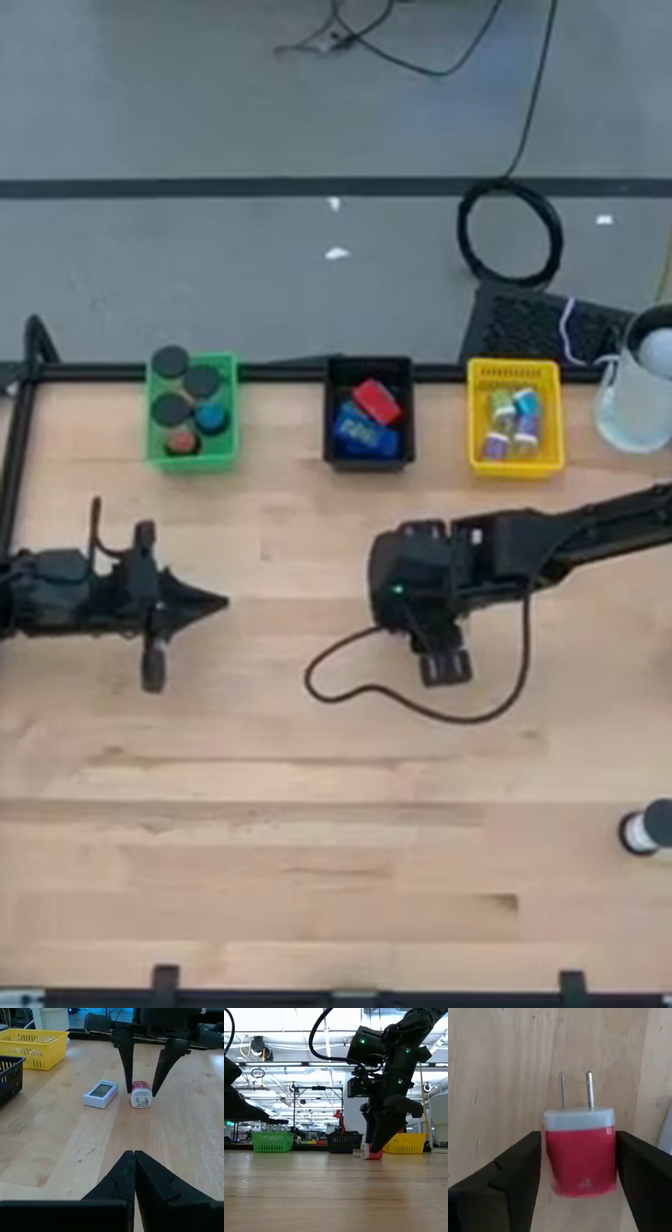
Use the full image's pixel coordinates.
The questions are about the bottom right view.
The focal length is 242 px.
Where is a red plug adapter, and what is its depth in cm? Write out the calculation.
Pixel: (580, 1152)
Edges: (544, 1136), (614, 1132)
Apparent span = sqrt((614 - 544)**2 + (1136 - 1132)**2) = 70 px
Physical span ~ 2.8 cm
Depth = focal length * physical span / apparent span = 242 * 2.8 / 70 = 9.7 cm
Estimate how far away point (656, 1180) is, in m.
0.071
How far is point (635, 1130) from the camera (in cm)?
12.8
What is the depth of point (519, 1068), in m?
0.121
